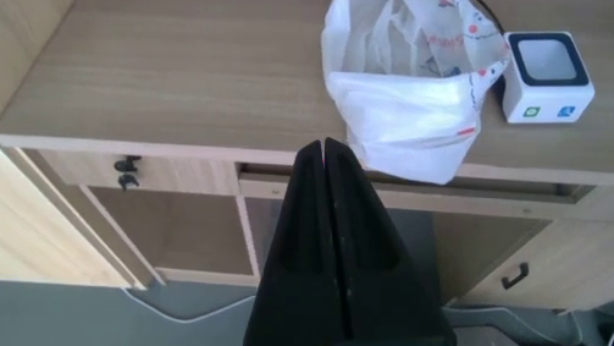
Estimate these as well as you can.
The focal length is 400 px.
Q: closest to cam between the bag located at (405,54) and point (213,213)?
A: The bag located at (405,54).
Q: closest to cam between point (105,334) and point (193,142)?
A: Point (193,142).
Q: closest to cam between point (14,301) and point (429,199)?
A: Point (429,199).
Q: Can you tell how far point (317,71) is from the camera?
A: 51.4 cm.
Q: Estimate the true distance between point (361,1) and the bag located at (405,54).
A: 9.9 cm.
